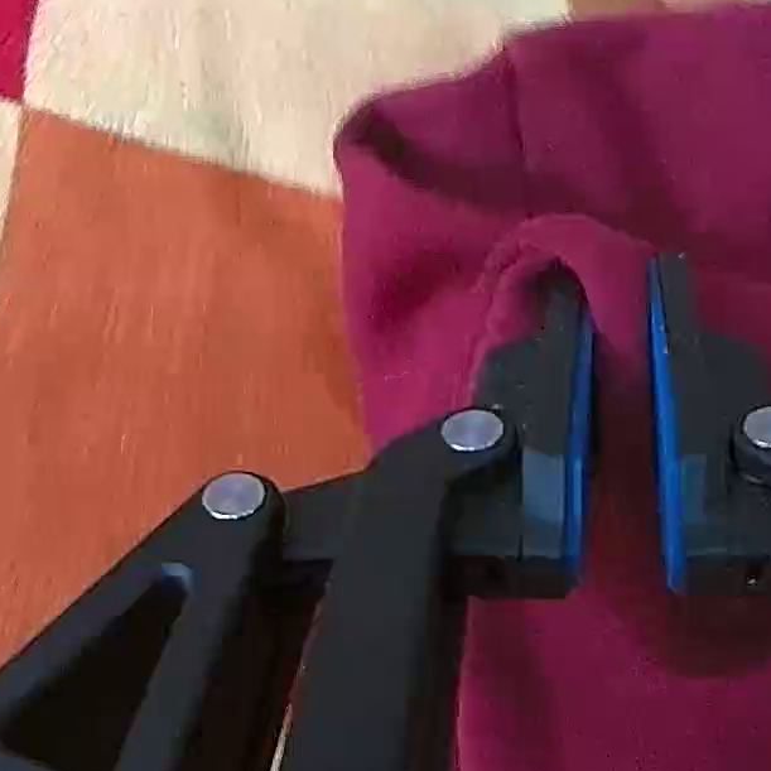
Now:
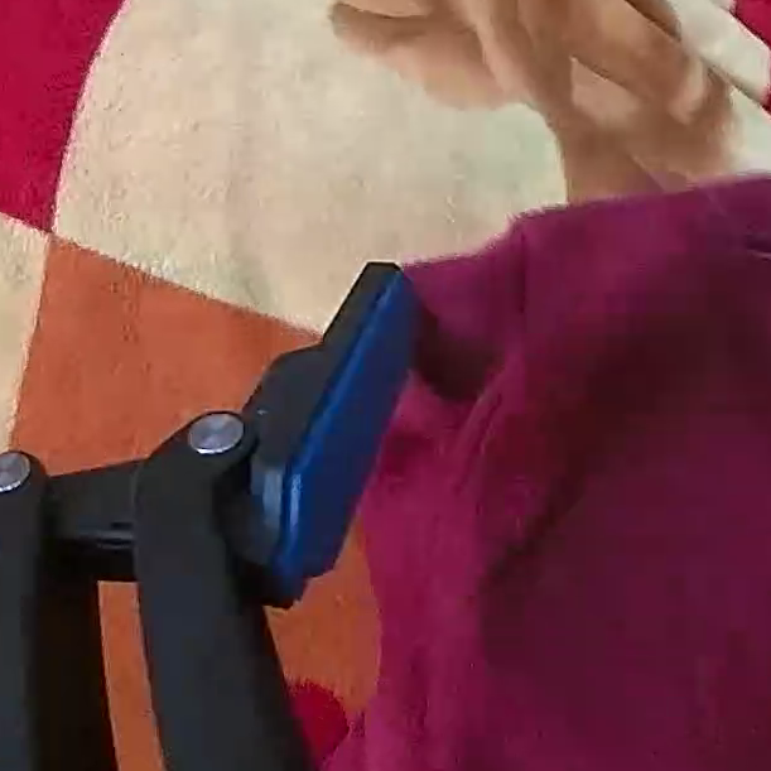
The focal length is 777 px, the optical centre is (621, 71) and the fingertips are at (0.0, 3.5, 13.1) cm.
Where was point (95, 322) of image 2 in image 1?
[69, 188]
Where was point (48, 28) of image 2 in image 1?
out of view
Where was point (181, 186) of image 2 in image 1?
[152, 33]
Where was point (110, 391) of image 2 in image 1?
[86, 256]
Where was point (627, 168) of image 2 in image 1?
out of view
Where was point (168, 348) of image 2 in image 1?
[144, 205]
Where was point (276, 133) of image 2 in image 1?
out of view
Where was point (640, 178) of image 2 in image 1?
[650, 0]
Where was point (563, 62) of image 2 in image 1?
out of view
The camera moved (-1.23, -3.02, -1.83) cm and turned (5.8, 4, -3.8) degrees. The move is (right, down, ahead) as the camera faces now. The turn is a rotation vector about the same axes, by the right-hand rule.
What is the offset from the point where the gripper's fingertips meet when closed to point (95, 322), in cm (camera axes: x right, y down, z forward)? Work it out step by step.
Same point in image 1: (69, 188)
Lens distortion: significant, but it mostly cancels in the depth
With the camera's turn undone = (69, 188) rotated by (-5.8, -4, 3.8) degrees = (-39, 237)
Disparity in x = -39 - 95 = -134 px
Pixels from centre = -39 - 621 = -660 px
Depth = (focal length * move right - pixels from centre * move ahead) / disparity = (777 * (-1.23) - (-660) * (-1.83)) / (-134) = (-955.71 - 1207.8) / (-134) = -2163.51 / (-134) = 16.1 cm
Right of the camera ≈ -13.7 cm
Down from the camera ≈ 6.6 cm
Offset = (right, down, depth) - fingertips = (-13.7, 6.6, 16.1) - (0.0, 3.5, 13.1) = (-13.7, 3.1, 3.0) cm
If I closed now, would that point be between the fingertips? no
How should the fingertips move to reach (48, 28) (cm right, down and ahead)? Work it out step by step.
Same point in image 1: out of view, so can't triangulate
Estimated depth ≈ 17.2 cm
Right of the camera ≈ -15.9 cm
Down from the camera ≈ -1.2 cm
Offset = (right, down, depth) - fingertips = (-15.9, -1.2, 17.2) - (0.0, 3.5, 13.1) = (-15.9, -4.7, 4.1) cm
If I closed now, would that point be between the fingertips? no
